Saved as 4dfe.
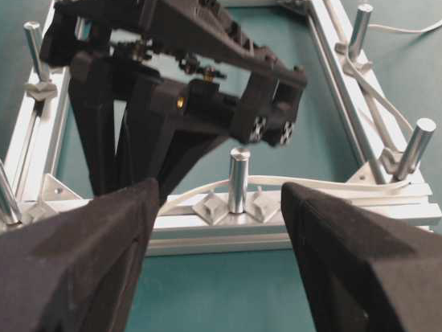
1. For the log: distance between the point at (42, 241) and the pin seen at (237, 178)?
222 mm.
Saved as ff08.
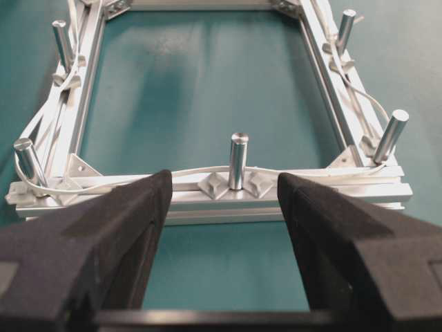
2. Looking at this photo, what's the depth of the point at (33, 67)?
482 mm.
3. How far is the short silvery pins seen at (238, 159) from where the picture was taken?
312 mm.
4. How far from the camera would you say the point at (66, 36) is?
402 mm.
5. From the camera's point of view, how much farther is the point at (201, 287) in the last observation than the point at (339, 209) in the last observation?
204 mm.
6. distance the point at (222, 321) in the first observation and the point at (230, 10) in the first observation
378 mm.
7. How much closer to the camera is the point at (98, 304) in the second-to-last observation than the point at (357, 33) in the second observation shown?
411 mm.
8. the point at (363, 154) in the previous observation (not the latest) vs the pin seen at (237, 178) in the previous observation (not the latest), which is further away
The point at (363, 154) in the previous observation (not the latest).
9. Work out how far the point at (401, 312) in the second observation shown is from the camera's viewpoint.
83 mm.
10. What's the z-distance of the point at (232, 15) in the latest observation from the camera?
569 mm.
